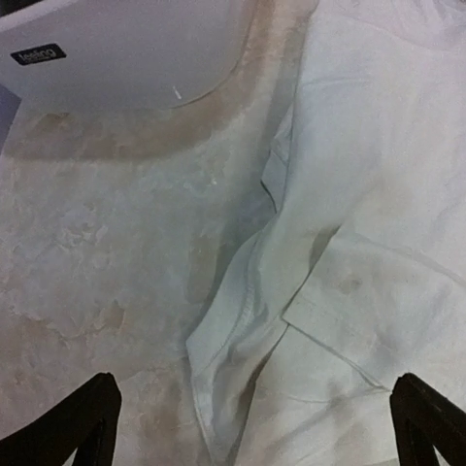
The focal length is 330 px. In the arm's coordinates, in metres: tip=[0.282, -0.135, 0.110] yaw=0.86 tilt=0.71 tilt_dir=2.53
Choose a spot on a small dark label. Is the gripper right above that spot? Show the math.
Small dark label: pixel (48, 52)
Spot straight below the gripper: (269, 358)
Offset right in the image ≈ -0.136 m
Offset up in the image ≈ 0.180 m
Image right, in the arm's axes = (cos(yaw), sin(yaw)) = (cos(0.86), sin(0.86)) = (0.652, 0.758)
Image up, in the arm's axes = (-sin(yaw), cos(yaw)) = (-0.758, 0.652)
Move = offset right × image right + offset up × image up = -0.136 × (0.652, 0.758) + 0.180 × (-0.758, 0.652) = (-0.225, 0.014) m
Target = tip + move = (0.282, -0.135) + (-0.225, 0.014) = (0.057, -0.121) m
Distance to move = √((-0.225)² + 0.014²) = 0.225 m
Lined up (within 0.02 m)? 0.225 ≥ 0.02, so no
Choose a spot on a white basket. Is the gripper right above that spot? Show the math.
White basket: pixel (136, 53)
Spot straight below the gripper: (269, 358)
Offset right in the image ≈ -0.078 m
Offset up in the image ≈ 0.180 m
Image right, in the arm's axes = (cos(yaw), sin(yaw)) = (cos(0.86), sin(0.86)) = (0.652, 0.758)
Image up, in the arm's axes = (-sin(yaw), cos(yaw)) = (-0.758, 0.652)
Move = offset right × image right + offset up × image up = -0.078 × (0.652, 0.758) + 0.180 × (-0.758, 0.652) = (-0.187, 0.058) m
Target = tip + move = (0.282, -0.135) + (-0.187, 0.058) = (0.095, -0.077) m
Distance to move = √((-0.187)² + 0.058²) = 0.196 m
Lined up (within 0.02 m)? 0.196 ≥ 0.02, so no
